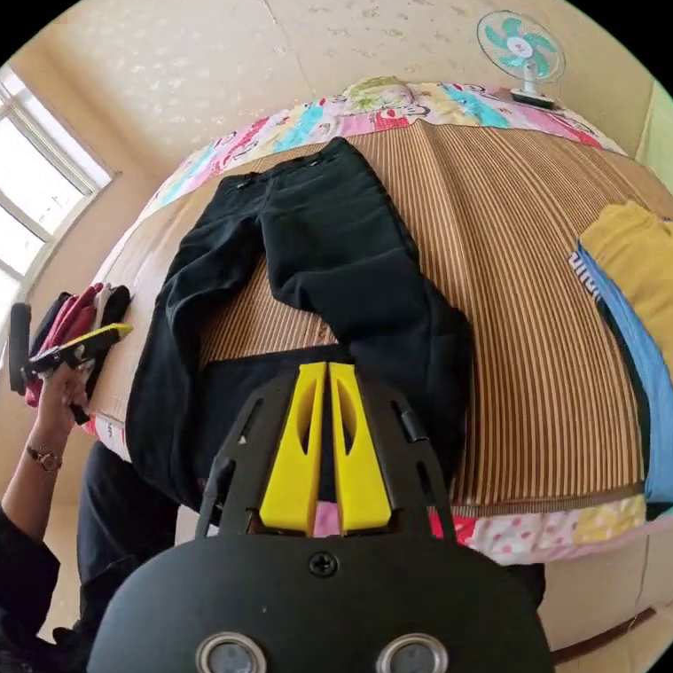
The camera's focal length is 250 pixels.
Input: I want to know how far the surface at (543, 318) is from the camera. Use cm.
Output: In camera coordinates, the surface at (543, 318) has a depth of 20.4 centimeters.
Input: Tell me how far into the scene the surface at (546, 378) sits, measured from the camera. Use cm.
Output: The distance between the lens and the surface at (546, 378) is 17.7 centimeters.
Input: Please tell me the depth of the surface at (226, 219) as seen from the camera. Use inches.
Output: Seen from the camera, the surface at (226, 219) lies at a depth of 16.7 inches.
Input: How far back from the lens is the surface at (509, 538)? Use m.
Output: In this image, the depth of the surface at (509, 538) is roughly 0.131 meters.
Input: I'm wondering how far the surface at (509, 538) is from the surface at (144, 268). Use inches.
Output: Taking depth into account, the surface at (144, 268) and the surface at (509, 538) are 34.8 inches apart.
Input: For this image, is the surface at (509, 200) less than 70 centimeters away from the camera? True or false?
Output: true
